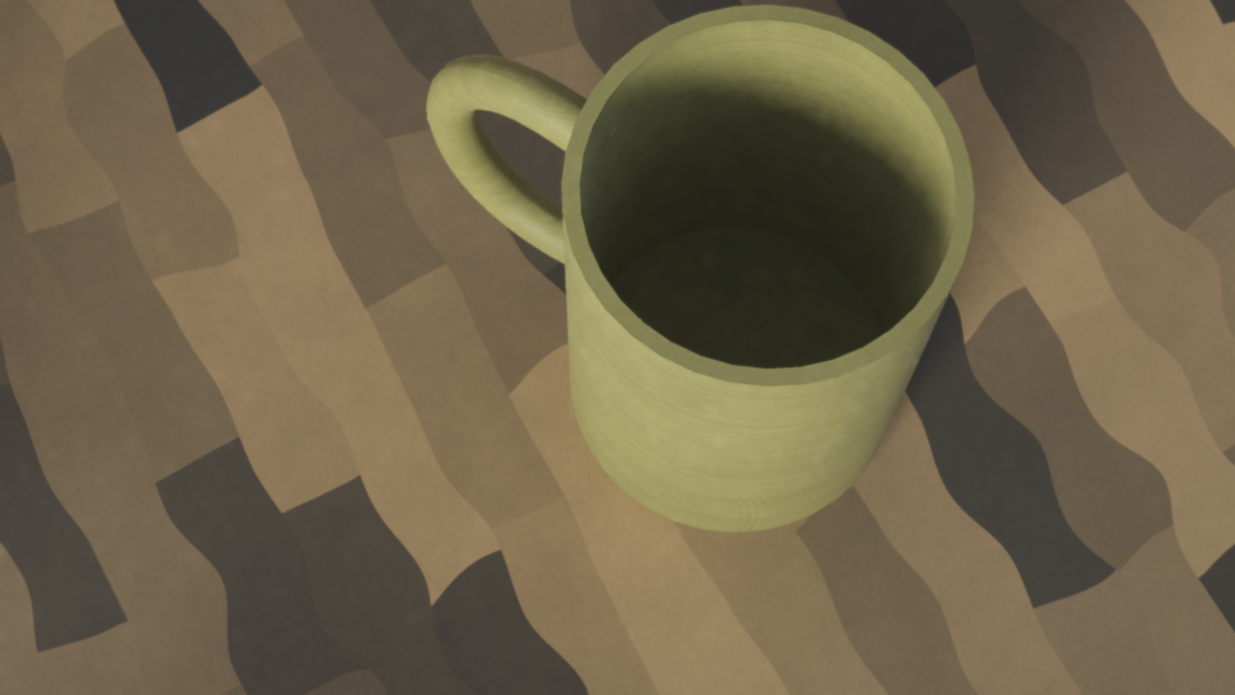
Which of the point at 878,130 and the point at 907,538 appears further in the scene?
the point at 907,538

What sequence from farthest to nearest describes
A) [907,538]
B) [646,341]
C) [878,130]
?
[907,538] → [878,130] → [646,341]

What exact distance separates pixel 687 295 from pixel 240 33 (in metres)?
0.12

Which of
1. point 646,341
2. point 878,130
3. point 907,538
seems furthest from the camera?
point 907,538

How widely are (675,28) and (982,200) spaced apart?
0.12 metres

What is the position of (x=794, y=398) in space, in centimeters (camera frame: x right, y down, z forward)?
(2.9, 0.8, 35.1)

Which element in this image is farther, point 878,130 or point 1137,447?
point 1137,447

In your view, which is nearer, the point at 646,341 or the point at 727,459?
the point at 646,341

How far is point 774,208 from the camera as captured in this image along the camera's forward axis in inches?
17.40

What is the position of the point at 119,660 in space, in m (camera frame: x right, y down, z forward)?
(-0.101, 0.063, 0.429)

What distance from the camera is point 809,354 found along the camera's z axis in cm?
44.6

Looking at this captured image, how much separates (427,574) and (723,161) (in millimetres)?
103

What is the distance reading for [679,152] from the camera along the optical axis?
41.1 centimetres

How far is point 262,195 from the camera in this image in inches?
18.16

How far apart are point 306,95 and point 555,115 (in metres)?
0.11

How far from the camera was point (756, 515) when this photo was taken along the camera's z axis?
426 mm

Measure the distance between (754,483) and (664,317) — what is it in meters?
0.06

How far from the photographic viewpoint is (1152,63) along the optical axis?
473mm

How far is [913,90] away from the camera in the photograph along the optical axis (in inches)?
14.25

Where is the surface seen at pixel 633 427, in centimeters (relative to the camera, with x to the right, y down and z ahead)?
(0.3, 1.5, 39.3)

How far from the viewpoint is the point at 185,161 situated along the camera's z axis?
464 mm

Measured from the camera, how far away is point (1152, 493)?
0.44 m

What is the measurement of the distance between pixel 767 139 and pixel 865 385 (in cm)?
7.2
